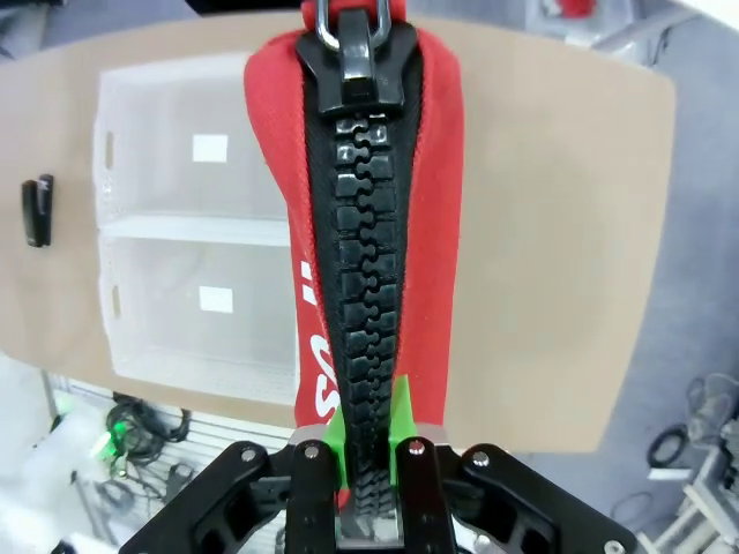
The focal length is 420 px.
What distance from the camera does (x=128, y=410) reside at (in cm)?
76.8

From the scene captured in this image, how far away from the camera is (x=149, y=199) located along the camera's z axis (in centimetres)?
53.1

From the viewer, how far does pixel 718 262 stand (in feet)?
4.310

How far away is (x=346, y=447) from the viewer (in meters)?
0.112

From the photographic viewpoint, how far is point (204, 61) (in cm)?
41.2

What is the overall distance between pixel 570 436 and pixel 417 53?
26.02 inches

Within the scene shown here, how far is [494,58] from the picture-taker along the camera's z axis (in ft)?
1.488

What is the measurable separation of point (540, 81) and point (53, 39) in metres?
1.971

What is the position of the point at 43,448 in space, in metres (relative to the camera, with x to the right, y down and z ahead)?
(-0.698, 0.350, 0.645)

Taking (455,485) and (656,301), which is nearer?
(455,485)

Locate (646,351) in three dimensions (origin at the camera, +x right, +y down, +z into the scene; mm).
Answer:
(1126, 274, 1437)

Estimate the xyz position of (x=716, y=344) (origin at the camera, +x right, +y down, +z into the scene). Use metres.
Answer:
(1.561, 0.271, 1.410)

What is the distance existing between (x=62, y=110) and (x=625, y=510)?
8.654 ft

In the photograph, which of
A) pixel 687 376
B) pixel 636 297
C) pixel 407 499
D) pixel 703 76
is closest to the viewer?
pixel 407 499

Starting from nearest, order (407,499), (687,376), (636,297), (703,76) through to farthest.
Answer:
(407,499)
(636,297)
(703,76)
(687,376)

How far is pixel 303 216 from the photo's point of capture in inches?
3.75

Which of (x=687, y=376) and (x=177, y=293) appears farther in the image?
(x=687, y=376)

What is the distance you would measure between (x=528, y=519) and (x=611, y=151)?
534 millimetres

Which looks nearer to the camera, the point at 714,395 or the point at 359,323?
the point at 359,323

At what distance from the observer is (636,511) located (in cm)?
168.9

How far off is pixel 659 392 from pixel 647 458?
0.384 metres

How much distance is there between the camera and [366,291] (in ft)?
0.311

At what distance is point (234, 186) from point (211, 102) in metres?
0.120
